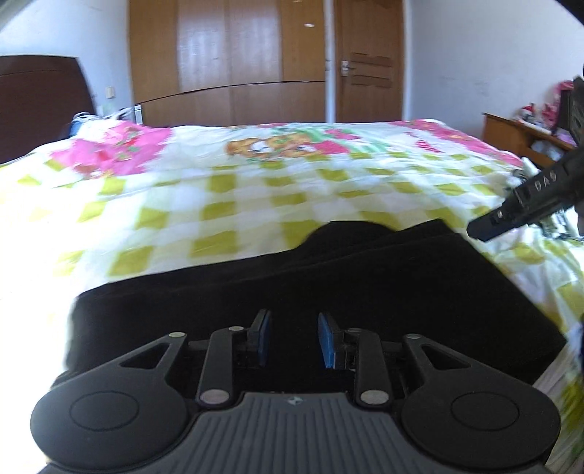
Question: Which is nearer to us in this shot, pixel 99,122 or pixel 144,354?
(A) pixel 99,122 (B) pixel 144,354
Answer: (B) pixel 144,354

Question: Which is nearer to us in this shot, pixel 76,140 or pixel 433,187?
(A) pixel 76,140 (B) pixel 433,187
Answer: (B) pixel 433,187

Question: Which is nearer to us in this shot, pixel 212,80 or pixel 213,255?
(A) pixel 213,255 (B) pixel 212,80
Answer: (A) pixel 213,255

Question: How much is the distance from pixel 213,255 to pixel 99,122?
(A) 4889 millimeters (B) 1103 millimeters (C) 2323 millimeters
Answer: (B) 1103 millimeters

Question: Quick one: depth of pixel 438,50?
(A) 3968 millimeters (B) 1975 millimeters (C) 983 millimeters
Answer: (B) 1975 millimeters

